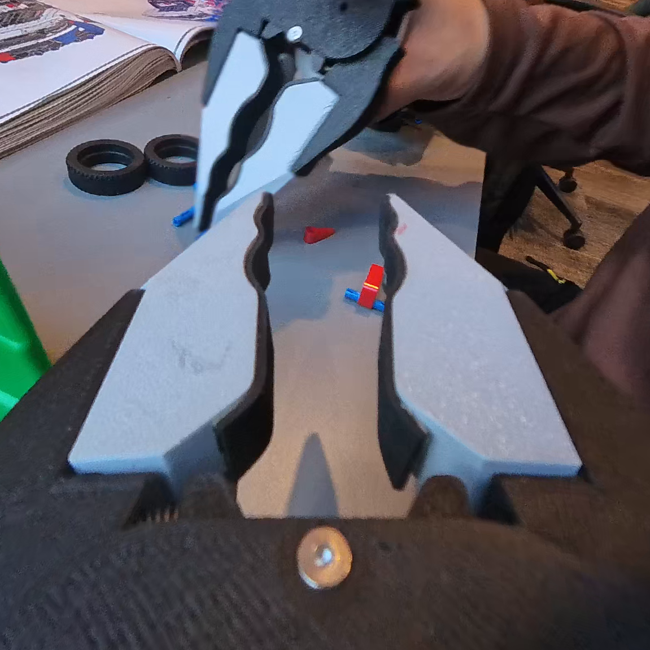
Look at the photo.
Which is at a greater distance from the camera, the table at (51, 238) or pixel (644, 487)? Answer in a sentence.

Of the two, the table at (51, 238) and pixel (644, 487), the farther is the table at (51, 238).

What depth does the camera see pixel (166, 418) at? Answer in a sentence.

From the lens, pixel (166, 418) is about 2.9 in away.

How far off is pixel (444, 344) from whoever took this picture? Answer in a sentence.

From the look of it, pixel (444, 344) is 3.3 in from the camera.

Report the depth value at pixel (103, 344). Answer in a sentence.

From the look of it, pixel (103, 344) is 3.3 in from the camera.

